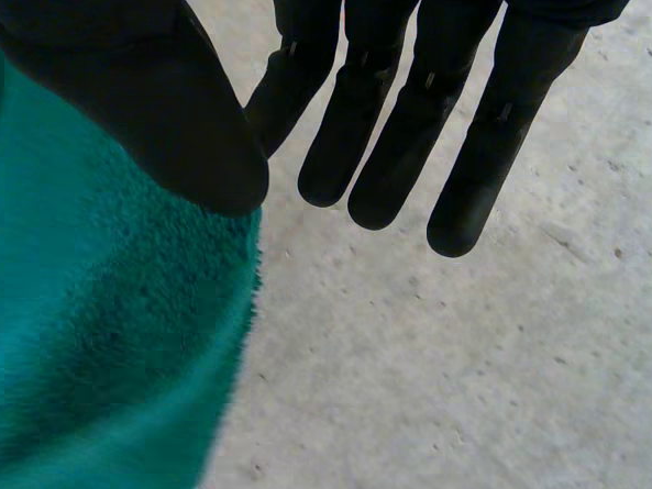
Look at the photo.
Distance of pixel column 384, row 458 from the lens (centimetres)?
55.3 cm from the camera.
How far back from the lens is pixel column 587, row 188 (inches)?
Somewhere near 22.1 in.
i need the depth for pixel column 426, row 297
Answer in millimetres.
Somewhere near 575 mm.
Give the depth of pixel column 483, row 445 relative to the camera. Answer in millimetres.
Roughly 538 mm.
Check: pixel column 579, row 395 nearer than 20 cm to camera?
No.
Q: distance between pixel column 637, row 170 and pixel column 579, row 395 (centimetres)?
About 29.2 cm apart.
